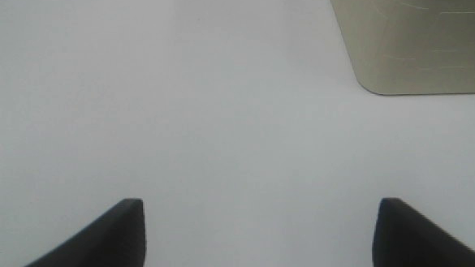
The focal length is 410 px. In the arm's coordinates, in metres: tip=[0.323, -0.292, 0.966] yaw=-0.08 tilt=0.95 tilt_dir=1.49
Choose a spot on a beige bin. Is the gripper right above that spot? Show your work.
Beige bin: pixel (421, 23)
Spot straight below the gripper: below the image
Error right in the image: about 0.160 m
Error up in the image: about 0.254 m
Image right, in the arm's axes = (cos(yaw), sin(yaw)) = (cos(-0.08), sin(-0.08)) = (0.997, -0.080)
Image up, in the arm's axes = (-sin(yaw), cos(yaw)) = (0.080, 0.997)
Move = error right * image right + error up * image up = 0.160 * (0.997, -0.080) + 0.254 * (0.080, 0.997) = (0.180, 0.240) m
Target = tip + move = (0.323, -0.292) + (0.180, 0.240) = (0.503, -0.052) m
Distance to move = sqrt(0.180^2 + 0.240^2) = 0.300 m
Lined up (within 0.02 m)? 0.300 >= 0.02, so no
